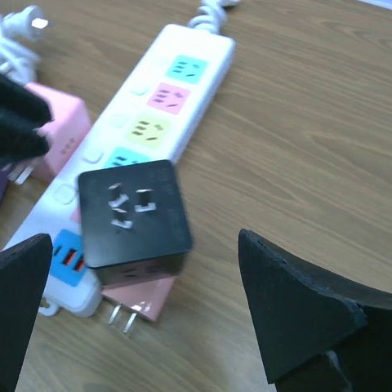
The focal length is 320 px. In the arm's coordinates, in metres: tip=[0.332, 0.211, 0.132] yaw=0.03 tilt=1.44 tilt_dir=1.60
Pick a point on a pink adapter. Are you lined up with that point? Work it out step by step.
Pink adapter: pixel (158, 296)
Where the gripper would land if lowered straight down: (148, 259)
Gap right in the image ~ 0.002 m
Gap up in the image ~ -0.003 m
Image right, in the arm's axes = (cos(yaw), sin(yaw)) = (cos(0.03), sin(0.03)) = (1.000, 0.030)
Image up, in the arm's axes = (-sin(yaw), cos(yaw)) = (-0.030, 1.000)
Move = gap right * image right + gap up * image up = 0.002 * (1.000, 0.030) + (-0.003) * (-0.030, 1.000) = (0.002, -0.003) m
Goal = tip + move = (0.332, 0.211) + (0.002, -0.003) = (0.334, 0.208) m
Length of the move = sqrt(0.002**2 + (-0.003)**2) = 0.004 m
Lined up (within 0.02 m)? 0.004 < 0.02, so yes
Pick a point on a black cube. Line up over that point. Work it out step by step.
Black cube: pixel (133, 221)
Where the gripper would land if lowered straight down: (148, 259)
Gap right in the image ~ -0.007 m
Gap up in the image ~ 0.021 m
Image right, in the arm's axes = (cos(yaw), sin(yaw)) = (cos(0.03), sin(0.03)) = (1.000, 0.030)
Image up, in the arm's axes = (-sin(yaw), cos(yaw)) = (-0.030, 1.000)
Move = gap right * image right + gap up * image up = -0.007 * (1.000, 0.030) + 0.021 * (-0.030, 1.000) = (-0.008, 0.021) m
Goal = tip + move = (0.332, 0.211) + (-0.008, 0.021) = (0.324, 0.232) m
Length of the move = sqrt((-0.008)**2 + 0.021**2) = 0.022 m
Lined up before moving (within 0.02 m)? 0.022 >= 0.02, so no
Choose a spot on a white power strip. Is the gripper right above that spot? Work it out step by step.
White power strip: pixel (170, 90)
Where the gripper would land if lowered straight down: (148, 259)
Gap right in the image ~ 0.017 m
Gap up in the image ~ 0.182 m
Image right, in the arm's axes = (cos(yaw), sin(yaw)) = (cos(0.03), sin(0.03)) = (1.000, 0.030)
Image up, in the arm's axes = (-sin(yaw), cos(yaw)) = (-0.030, 1.000)
Move = gap right * image right + gap up * image up = 0.017 * (1.000, 0.030) + 0.182 * (-0.030, 1.000) = (0.012, 0.183) m
Goal = tip + move = (0.332, 0.211) + (0.012, 0.183) = (0.344, 0.394) m
Length of the move = sqrt(0.012**2 + 0.183**2) = 0.183 m
Lined up (within 0.02 m)? 0.183 >= 0.02, so no
